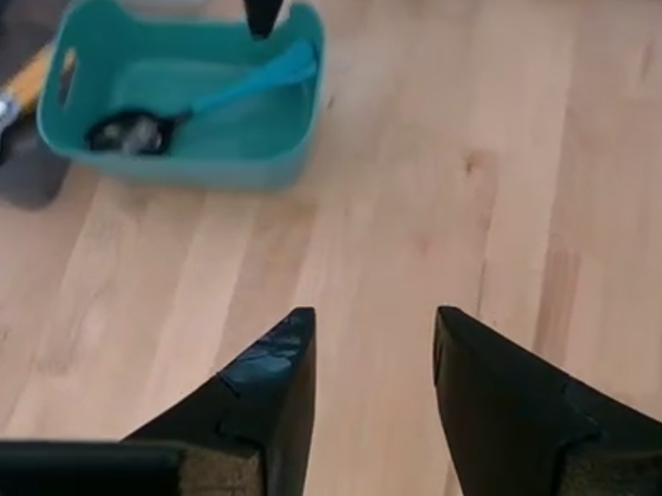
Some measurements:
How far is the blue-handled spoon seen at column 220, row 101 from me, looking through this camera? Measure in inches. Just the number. 17.8
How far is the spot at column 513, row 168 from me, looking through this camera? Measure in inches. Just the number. 18.0
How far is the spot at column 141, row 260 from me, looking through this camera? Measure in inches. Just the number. 17.4
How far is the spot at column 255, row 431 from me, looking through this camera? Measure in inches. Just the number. 2.4
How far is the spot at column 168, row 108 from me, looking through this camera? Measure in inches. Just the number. 18.7
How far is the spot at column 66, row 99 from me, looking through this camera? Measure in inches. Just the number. 16.2
